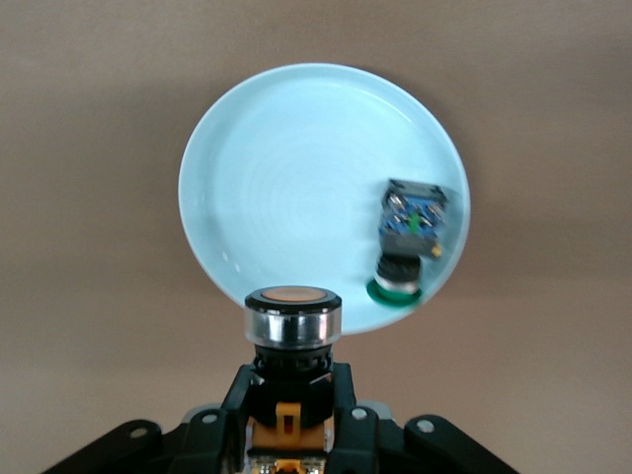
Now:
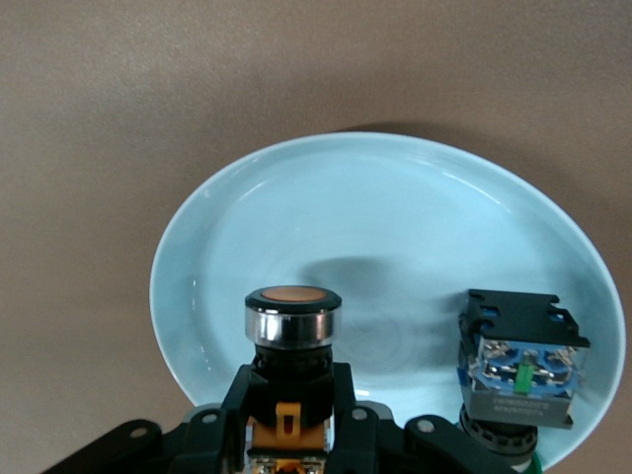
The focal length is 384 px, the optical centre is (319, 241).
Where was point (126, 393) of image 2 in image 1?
[132, 264]
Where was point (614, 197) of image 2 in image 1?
[470, 124]
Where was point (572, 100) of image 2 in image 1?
[449, 64]
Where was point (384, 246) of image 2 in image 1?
[340, 146]
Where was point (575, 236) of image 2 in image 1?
[446, 141]
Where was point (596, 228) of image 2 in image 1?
[461, 143]
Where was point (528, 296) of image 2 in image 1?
[422, 183]
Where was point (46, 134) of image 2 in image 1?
[112, 47]
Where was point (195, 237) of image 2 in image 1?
[216, 130]
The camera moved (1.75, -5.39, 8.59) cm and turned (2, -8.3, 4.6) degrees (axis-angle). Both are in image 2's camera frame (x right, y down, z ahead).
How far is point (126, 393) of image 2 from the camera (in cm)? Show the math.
Match in image 1: (132, 264)
Lens distortion: small
With the camera's turn undone = (132, 264) rotated by (-2, 8.3, -4.6) degrees = (199, 288)
Shift in y = 288 - 393 = -105 px
Pixels from centre = 288 - 241 = 47 px
Depth = (focal length × move down - pixels from centre × move ahead) / shift = (384 × (-5.39) - 47 × 8.59) / (-105) = (-2069.76 - 403.73) / (-105) = -2473.49 / (-105) = 23.6 cm
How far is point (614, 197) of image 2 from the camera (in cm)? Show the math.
Match in image 1: (470, 124)
Lens distortion: small
With the camera's turn undone = (470, 124) rotated by (-2, 8.3, -4.6) degrees = (526, 116)
Shift in x = 526 - 614 = -88 px
Pixels from centre = 526 - 319 = 207 px
Depth = (focal length × move right - pixels from centre × move ahead) / shift = (384 × 1.75 - 207 × 8.59) / (-88) = (672 - 1778.13) / (-88) = -1106.13 / (-88) = 12.6 cm
